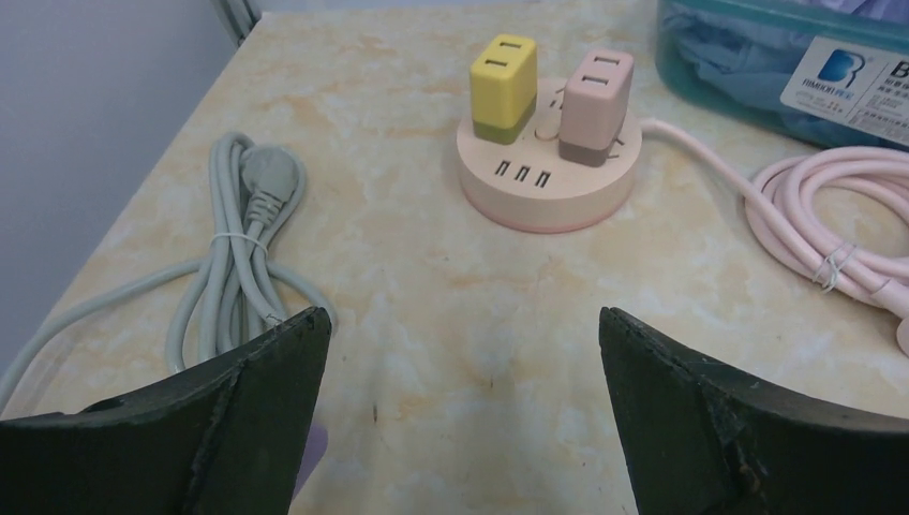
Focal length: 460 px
If the yellow plug were slid to the white power strip socket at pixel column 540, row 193, which way would it move in the image, down or up?
down
Toward which side of the picture must the white power strip socket be pushed to come into line with the gripper?
left
What direction should the gripper shift laterally to get farther from the yellow plug?
left
Does moving the gripper forward 12 cm result in the fingertips passing the yellow plug? Answer yes or no.
no
